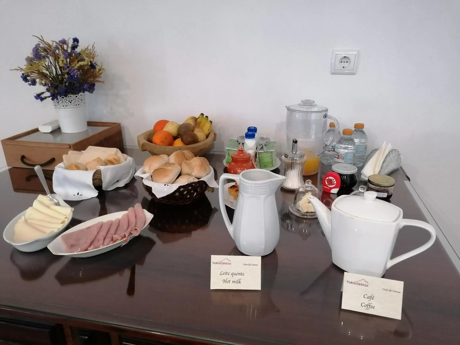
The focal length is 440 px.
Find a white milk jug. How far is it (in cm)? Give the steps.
Position in the image: (254, 211)
Edges: (251, 169), (255, 255)
Size in pixels = √((255 - 251)² + (255 - 169)²) = 86 px
True size ≈ 18.8 cm
Depth = focal length × true size / size in pixels = 440 × 18.8 / 86 = 96.2 cm
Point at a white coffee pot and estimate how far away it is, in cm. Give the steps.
Position in the image: (365, 232)
Edges: (318, 217), (427, 248)
Size in pixels = √((427 - 318)² + (248 - 217)²) = 113 px
True size ≈ 23.0 cm
Depth = focal length × true size / size in pixels = 440 × 23.0 / 113 = 89.6 cm
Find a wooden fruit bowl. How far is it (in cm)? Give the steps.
Position in the image: (171, 149)
Edges: (137, 145), (211, 145)
Size in pixels = 211 - 137 = 74 px
True size ≈ 24.5 cm
Depth = focal length × true size / size in pixels = 440 × 24.5 / 74 = 145.7 cm
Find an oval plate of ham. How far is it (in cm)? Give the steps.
Position in the image: (101, 233)
Edges: (51, 251), (152, 215)
Size in pixels = √((152 - 51)² + (251 - 215)²) = 107 px
True size ≈ 24.9 cm
Depth = focal length × true size / size in pixels = 440 × 24.9 / 107 = 102.4 cm
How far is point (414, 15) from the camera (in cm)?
139.9
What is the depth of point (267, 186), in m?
0.93
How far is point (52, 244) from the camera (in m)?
0.98
